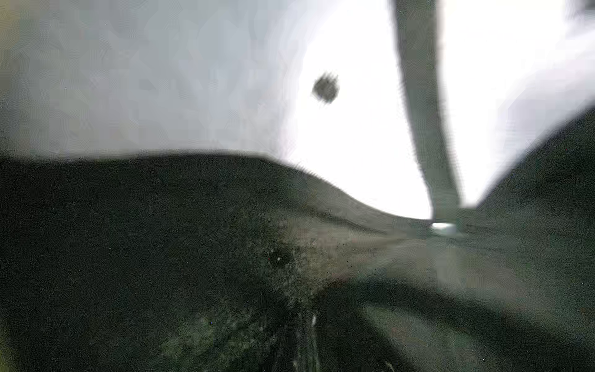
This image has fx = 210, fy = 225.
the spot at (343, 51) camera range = 7 cm
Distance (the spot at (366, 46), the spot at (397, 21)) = 1 cm
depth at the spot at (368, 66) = 7 cm
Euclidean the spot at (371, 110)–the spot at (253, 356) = 9 cm
